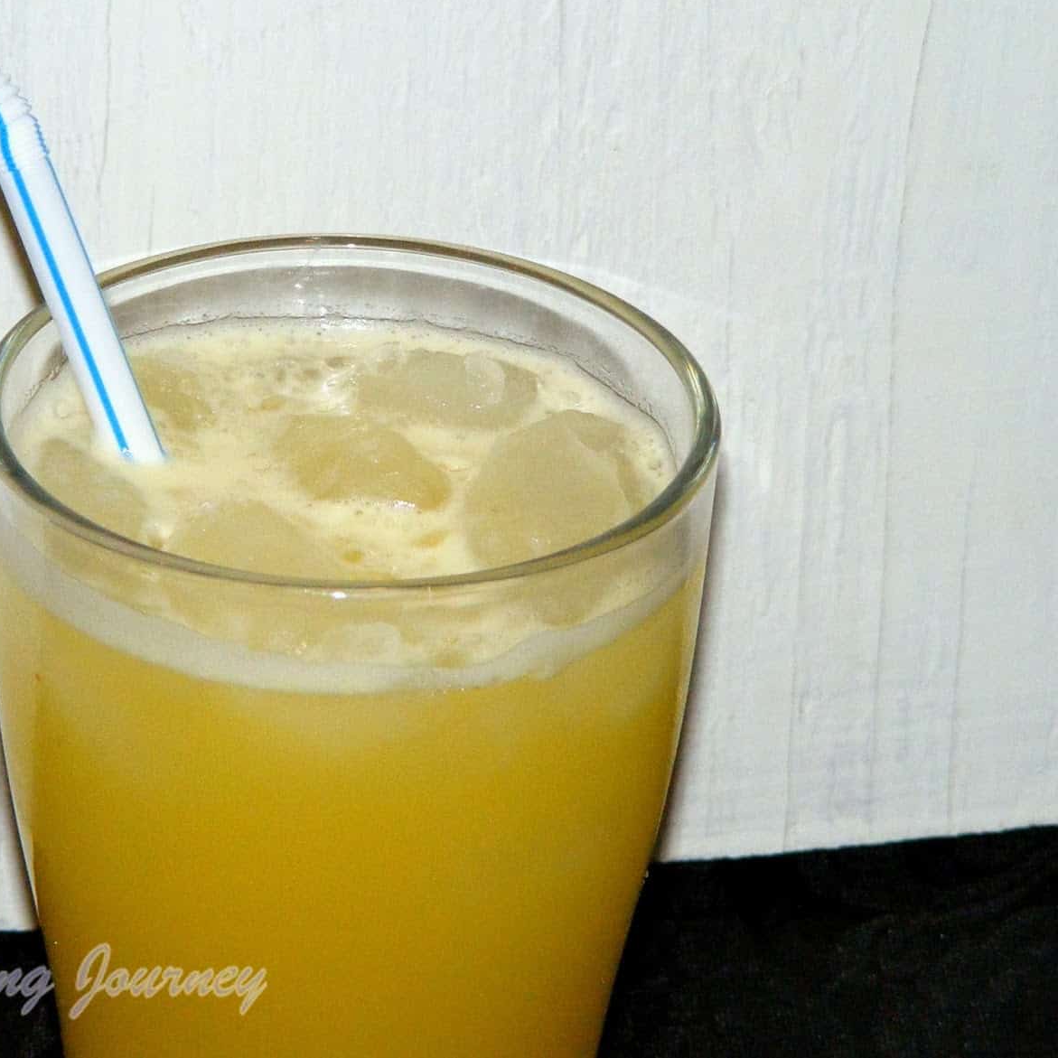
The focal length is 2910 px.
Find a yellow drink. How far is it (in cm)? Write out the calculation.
Pixel: (334, 762)
Edges: (4, 744), (669, 768)
Size in pixels = √((669 − 4)² + (768 − 744)²) = 665 px
Actual size ≈ 7.4 cm
Depth = focal length × actual size ÷ size in pixels = 2910 × 7.4 ÷ 665 = 32.4 cm
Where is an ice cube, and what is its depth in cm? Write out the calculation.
Pixel: (253, 541)
Edges: (176, 528), (339, 560)
Size in pixels = √((339 − 176)² + (560 − 528)²) = 166 px
Actual size ≈ 1.8 cm
Depth = focal length × actual size ÷ size in pixels = 2910 × 1.8 ÷ 166 = 31.6 cm
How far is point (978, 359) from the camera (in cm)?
41.7
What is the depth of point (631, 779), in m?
0.334
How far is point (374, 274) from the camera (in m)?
0.367
